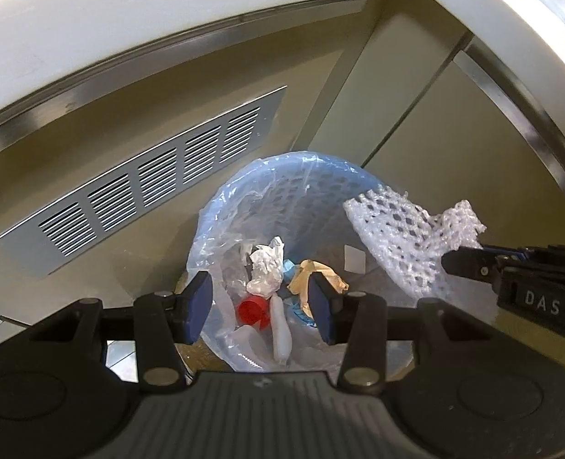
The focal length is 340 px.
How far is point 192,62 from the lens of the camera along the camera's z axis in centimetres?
15.2

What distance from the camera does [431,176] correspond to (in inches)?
12.35

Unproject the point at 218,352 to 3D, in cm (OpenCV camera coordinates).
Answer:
(-5.2, 10.4, 26.8)

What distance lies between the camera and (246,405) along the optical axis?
0.184ft

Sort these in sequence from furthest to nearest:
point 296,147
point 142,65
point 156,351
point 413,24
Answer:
point 296,147, point 413,24, point 142,65, point 156,351

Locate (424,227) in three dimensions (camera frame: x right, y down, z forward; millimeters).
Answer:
(96, 0, 216)

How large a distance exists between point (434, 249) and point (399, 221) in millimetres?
31

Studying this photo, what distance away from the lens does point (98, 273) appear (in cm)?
28.0

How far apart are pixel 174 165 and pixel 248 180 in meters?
0.101

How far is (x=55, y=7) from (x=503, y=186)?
32.4 cm

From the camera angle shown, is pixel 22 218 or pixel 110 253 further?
pixel 110 253

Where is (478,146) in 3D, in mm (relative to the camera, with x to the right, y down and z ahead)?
(172, -68, 256)

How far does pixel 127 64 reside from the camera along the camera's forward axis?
12.1 centimetres

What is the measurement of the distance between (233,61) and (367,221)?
12.9 cm

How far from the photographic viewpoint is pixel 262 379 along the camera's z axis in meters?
0.063

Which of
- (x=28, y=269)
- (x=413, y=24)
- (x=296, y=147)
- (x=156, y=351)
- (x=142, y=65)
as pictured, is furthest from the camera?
(x=296, y=147)

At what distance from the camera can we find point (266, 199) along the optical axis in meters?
0.357

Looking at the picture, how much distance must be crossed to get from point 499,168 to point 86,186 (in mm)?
314

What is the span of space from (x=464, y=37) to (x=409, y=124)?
10.6cm

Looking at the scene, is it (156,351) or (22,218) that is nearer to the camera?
(156,351)

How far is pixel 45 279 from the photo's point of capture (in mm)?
217

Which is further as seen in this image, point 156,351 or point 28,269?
point 28,269

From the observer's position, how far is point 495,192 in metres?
0.265
